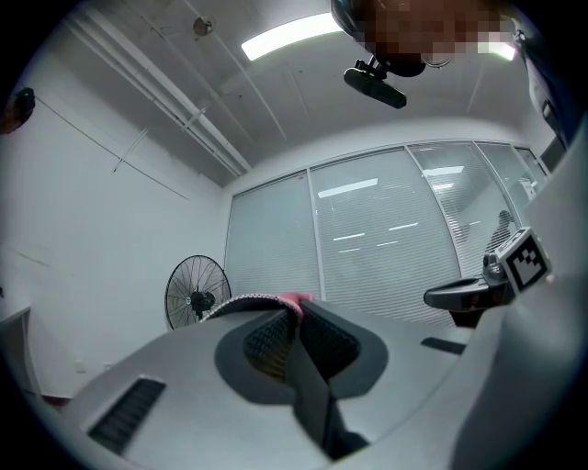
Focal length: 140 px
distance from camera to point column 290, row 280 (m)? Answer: 1.10 m
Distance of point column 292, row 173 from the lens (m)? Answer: 1.45 m
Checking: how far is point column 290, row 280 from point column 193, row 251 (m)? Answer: 1.08 m
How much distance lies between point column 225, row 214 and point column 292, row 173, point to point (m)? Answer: 0.98 m
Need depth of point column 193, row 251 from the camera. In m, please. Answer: 1.29 m
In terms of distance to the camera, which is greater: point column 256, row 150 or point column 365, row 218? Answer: point column 256, row 150
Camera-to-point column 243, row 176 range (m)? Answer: 1.79 m
